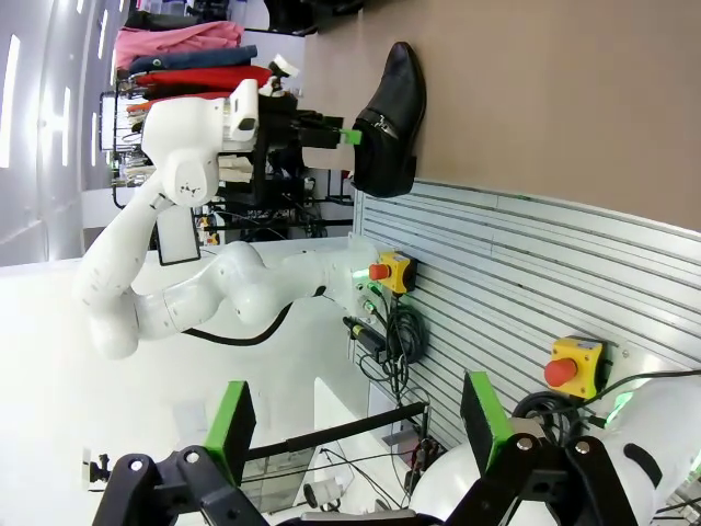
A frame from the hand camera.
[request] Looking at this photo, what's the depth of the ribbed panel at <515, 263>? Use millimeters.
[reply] 662 mm
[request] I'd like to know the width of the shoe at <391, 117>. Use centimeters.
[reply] 10.4 cm
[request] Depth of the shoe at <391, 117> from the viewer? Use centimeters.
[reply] 60.8 cm
